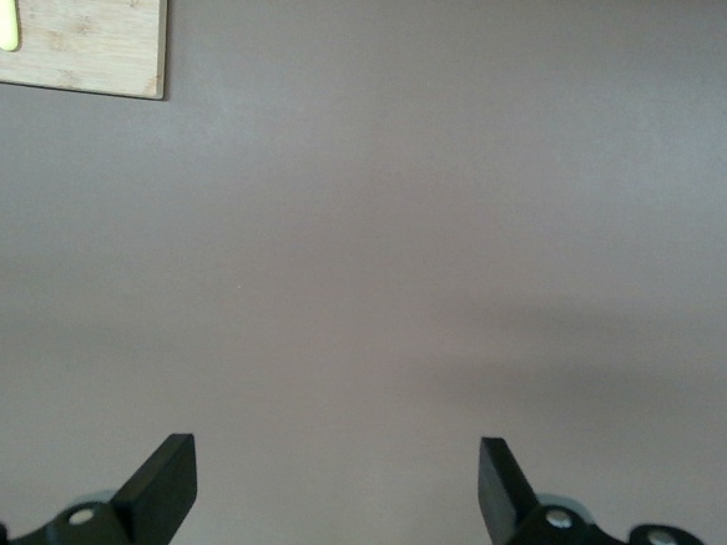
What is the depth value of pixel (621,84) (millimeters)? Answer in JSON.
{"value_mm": 513}

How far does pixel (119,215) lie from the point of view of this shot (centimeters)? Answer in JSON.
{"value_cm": 56.6}

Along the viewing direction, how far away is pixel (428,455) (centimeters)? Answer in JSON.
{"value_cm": 60.1}

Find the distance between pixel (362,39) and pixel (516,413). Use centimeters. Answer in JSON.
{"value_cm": 47.0}

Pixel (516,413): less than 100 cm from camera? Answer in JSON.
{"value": true}

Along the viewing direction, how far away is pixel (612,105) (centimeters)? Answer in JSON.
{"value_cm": 51.7}

